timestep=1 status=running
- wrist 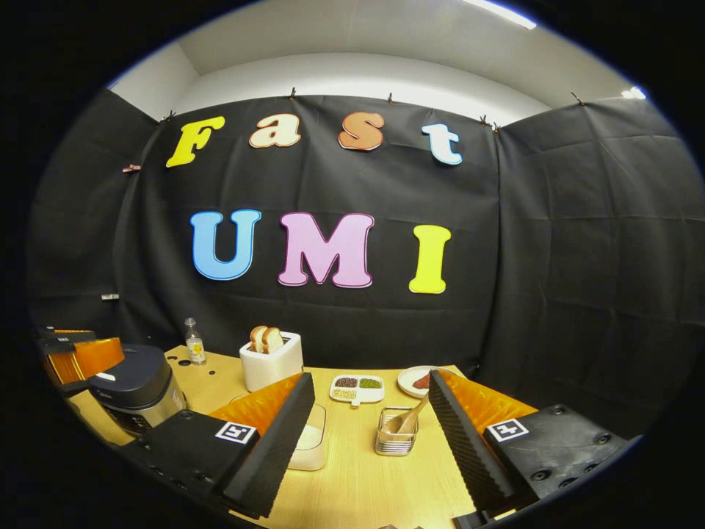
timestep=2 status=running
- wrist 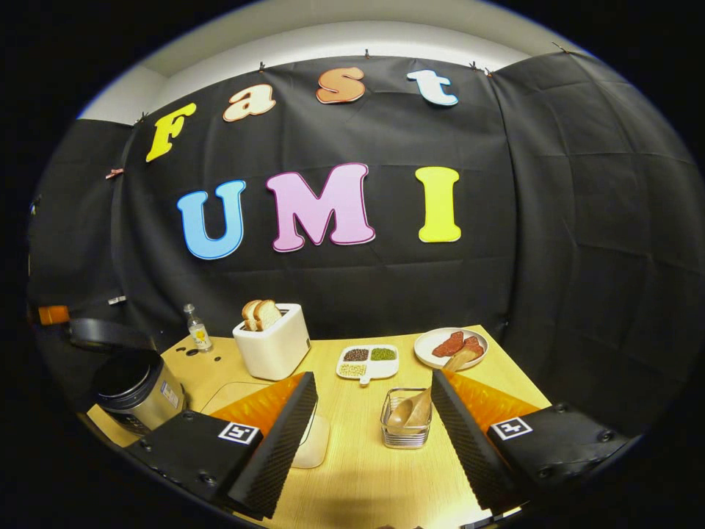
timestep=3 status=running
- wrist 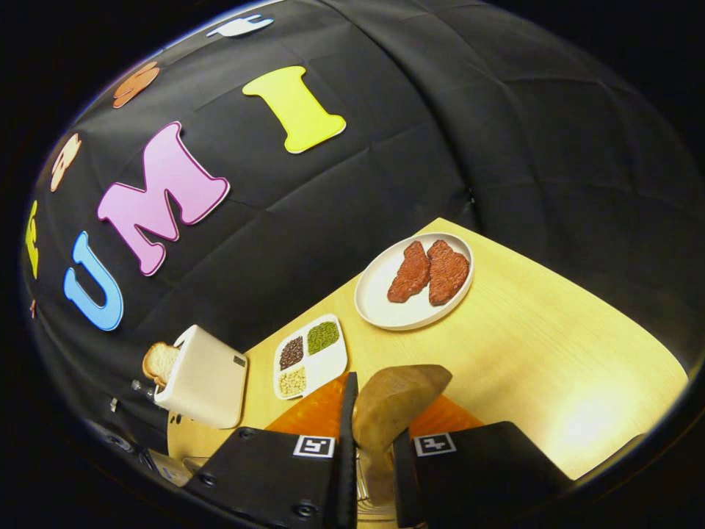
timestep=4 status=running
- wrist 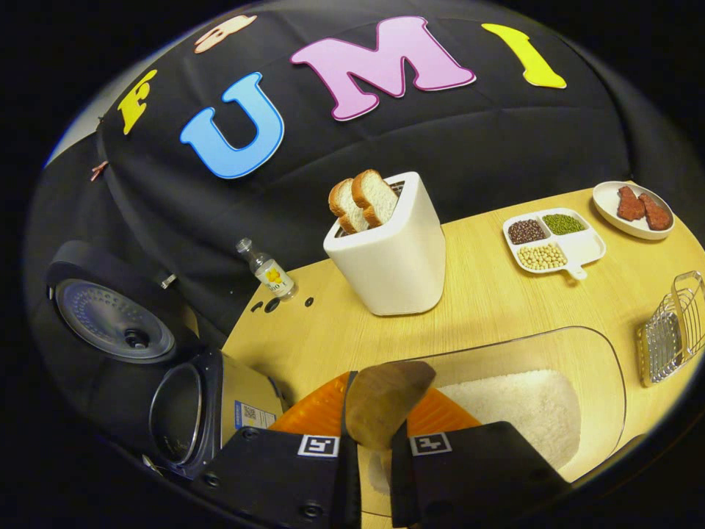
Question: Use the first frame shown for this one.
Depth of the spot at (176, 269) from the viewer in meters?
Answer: 0.798 m

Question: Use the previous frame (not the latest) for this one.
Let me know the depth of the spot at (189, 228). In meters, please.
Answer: 0.461 m

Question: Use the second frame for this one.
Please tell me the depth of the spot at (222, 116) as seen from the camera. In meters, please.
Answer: 0.688 m

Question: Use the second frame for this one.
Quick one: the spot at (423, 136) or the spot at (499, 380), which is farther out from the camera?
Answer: The spot at (423, 136)

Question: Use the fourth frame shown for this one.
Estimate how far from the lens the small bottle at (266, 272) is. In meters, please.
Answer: 0.519 m

